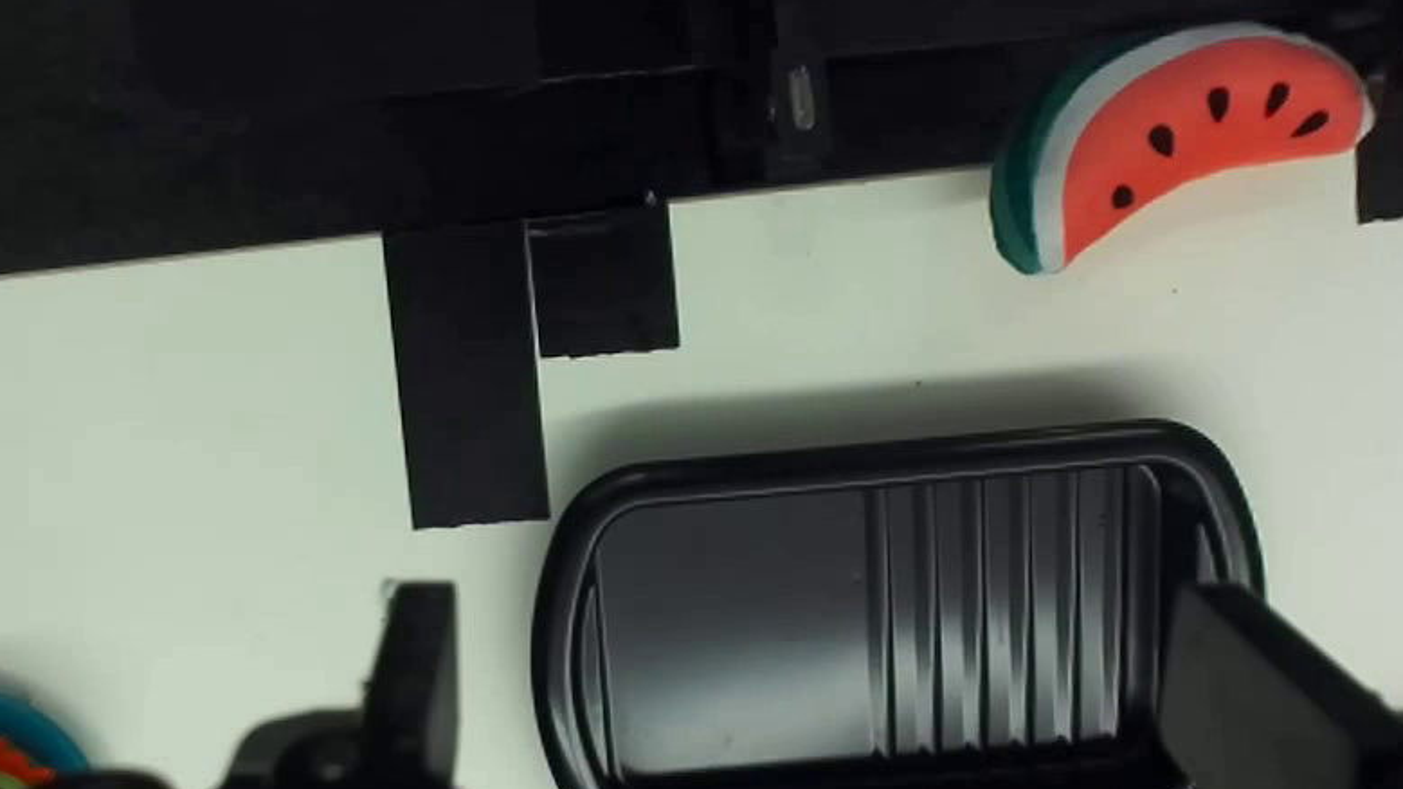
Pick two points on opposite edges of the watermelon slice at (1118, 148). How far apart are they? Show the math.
Actual size ≈ 11.7 cm
Edge pixels: (990, 201), (1338, 58)
Size in the image = √((1338 - 990)² + (201 - 58)²) = 376 px
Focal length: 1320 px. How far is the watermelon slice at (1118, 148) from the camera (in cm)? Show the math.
Depth = focal length × actual size / size in the image = 1320 × 11.7 / 376 = 41.1 cm
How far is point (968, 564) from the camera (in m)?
0.480
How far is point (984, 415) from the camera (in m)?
0.475
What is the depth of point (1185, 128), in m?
0.409
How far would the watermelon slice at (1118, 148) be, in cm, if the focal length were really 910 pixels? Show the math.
Depth = focal length × actual size / size in the image = 910 × 11.7 / 376 = 28.3 cm
